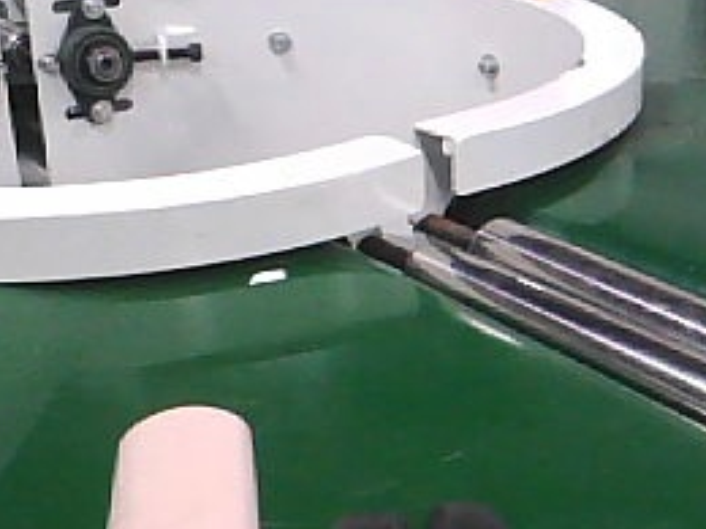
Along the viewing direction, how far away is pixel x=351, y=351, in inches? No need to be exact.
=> Pixel x=351, y=351 sits about 22in away.
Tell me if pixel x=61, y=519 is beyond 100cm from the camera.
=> No
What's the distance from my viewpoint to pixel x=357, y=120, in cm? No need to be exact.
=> About 113cm.
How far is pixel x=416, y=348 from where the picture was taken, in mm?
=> Pixel x=416, y=348 sits about 552mm away.
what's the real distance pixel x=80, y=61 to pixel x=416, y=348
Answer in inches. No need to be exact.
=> It comes to 25in.
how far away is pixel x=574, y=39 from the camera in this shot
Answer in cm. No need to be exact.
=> Maybe 91cm.
